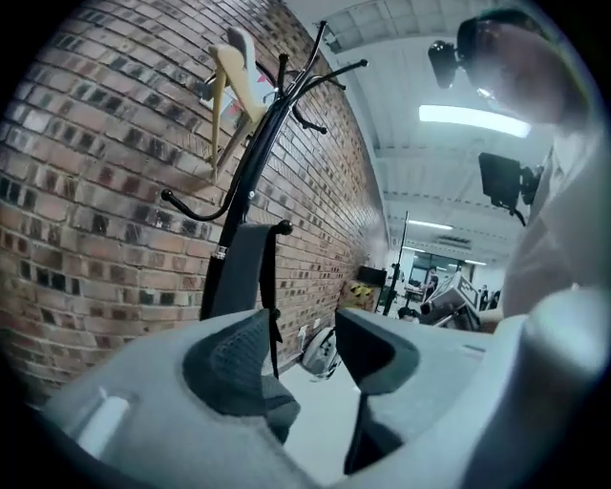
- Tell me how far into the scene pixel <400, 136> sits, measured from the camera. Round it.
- 160 centimeters.
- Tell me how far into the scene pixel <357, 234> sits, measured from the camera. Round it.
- 177 centimeters.
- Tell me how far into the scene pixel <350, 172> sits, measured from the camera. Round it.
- 126 centimeters.
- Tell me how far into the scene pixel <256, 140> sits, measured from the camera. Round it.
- 25 centimeters.
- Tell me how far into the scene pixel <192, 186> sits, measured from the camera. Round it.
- 35 centimeters.
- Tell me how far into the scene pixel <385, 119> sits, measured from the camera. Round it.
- 143 centimeters.
